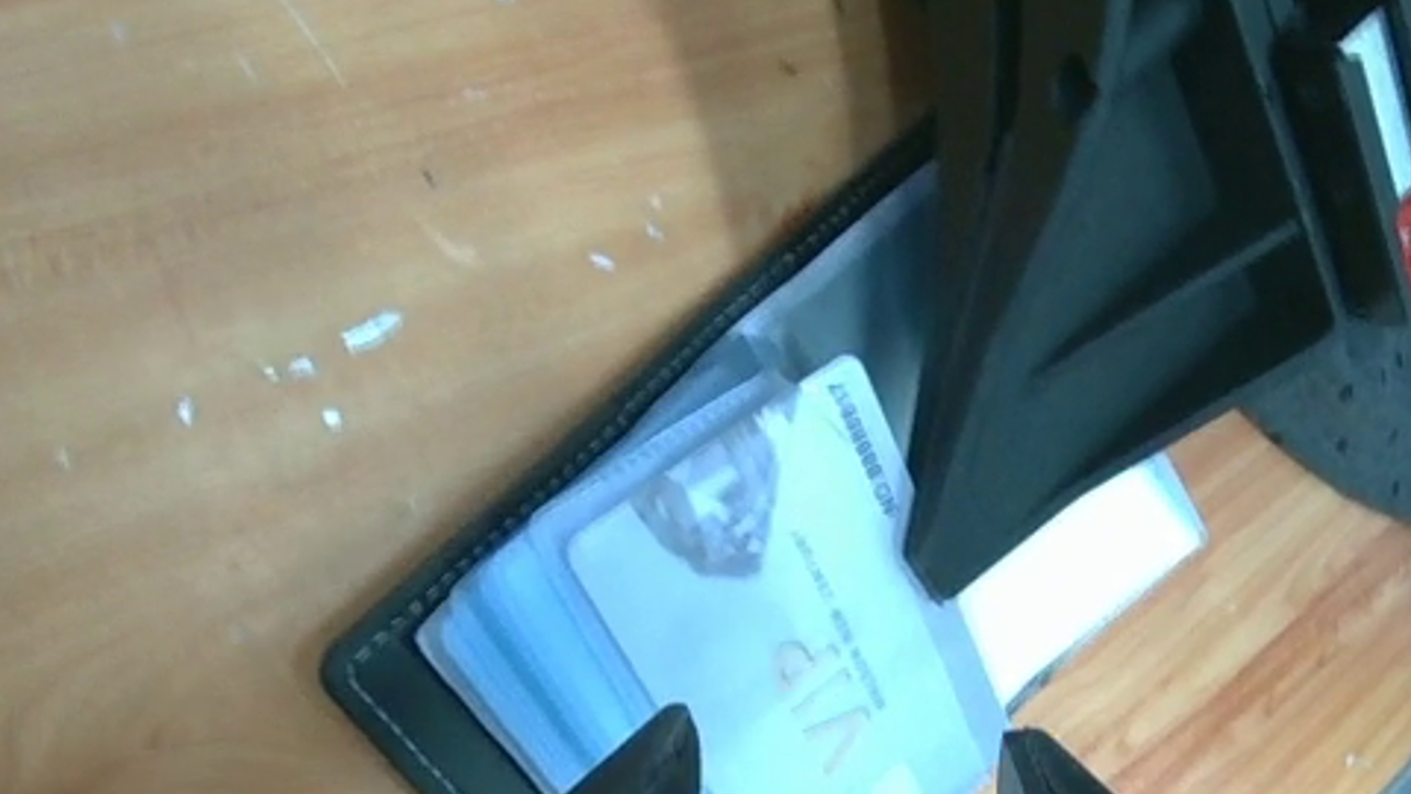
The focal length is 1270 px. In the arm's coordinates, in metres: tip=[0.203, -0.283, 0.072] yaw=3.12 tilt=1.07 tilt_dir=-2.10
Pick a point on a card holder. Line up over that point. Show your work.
Card holder: at (392, 692)
Going straight down, the gripper lands at: (627, 707)
Error right in the image: about -0.033 m
Error up in the image: about 0.002 m
Image right, in the arm's axes = (cos(yaw), sin(yaw)) = (cos(3.12), sin(3.12)) = (-1.000, 0.022)
Image up, in the arm's axes = (-sin(yaw), cos(yaw)) = (-0.022, -1.000)
Move = error right * image right + error up * image up = -0.033 * (-1.000, 0.022) + 0.002 * (-0.022, -1.000) = (0.033, -0.003) m
Target = tip + move = (0.203, -0.283) + (0.033, -0.003) = (0.236, -0.286) m
Distance to move = sqrt(0.033^2 + (-0.003)^2) = 0.033 m
Lined up before the move (within 0.02 m)? 0.033 >= 0.02, so no
